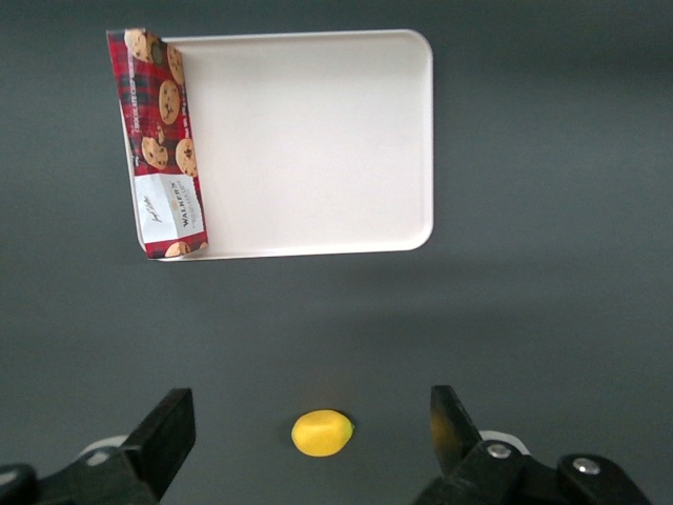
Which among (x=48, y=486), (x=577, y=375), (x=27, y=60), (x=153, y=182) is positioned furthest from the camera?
(x=577, y=375)

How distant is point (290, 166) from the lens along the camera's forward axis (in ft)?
1.694

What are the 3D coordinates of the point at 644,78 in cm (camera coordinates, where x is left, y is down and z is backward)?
(-37.5, -22.1, -50.0)

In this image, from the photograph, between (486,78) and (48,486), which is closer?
(48,486)

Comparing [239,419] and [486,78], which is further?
[239,419]

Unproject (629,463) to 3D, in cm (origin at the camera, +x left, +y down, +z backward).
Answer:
(-43.1, 30.6, -60.5)

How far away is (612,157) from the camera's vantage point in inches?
20.39

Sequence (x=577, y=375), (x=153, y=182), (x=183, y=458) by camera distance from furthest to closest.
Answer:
(x=577, y=375) → (x=153, y=182) → (x=183, y=458)

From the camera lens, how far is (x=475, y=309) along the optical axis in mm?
556

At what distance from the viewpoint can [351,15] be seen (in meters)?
0.482

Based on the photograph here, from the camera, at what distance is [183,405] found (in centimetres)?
13.9

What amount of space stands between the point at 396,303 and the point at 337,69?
0.307 meters

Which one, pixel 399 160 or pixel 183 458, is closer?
pixel 183 458

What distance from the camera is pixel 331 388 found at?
0.579 m

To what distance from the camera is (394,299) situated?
0.553 metres

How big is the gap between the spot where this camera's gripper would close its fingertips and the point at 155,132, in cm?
38.1

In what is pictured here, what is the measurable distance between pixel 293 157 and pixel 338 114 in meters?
0.076

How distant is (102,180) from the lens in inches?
20.43

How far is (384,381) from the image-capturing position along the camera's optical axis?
1.893ft

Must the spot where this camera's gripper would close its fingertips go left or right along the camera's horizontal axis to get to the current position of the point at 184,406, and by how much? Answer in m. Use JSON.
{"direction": "left", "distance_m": 0.041}

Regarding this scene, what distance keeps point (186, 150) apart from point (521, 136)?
41.6cm

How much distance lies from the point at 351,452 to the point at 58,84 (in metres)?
0.626

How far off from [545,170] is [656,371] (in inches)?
13.24

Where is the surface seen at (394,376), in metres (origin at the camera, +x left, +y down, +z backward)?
(-0.078, 0.167, -0.576)

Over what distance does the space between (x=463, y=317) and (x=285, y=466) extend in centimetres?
34.2

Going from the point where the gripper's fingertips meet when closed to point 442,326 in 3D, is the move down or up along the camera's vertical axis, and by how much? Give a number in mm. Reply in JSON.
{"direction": "down", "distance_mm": 42}

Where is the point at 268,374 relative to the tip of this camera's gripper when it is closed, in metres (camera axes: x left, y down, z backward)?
(0.088, 0.111, -0.411)
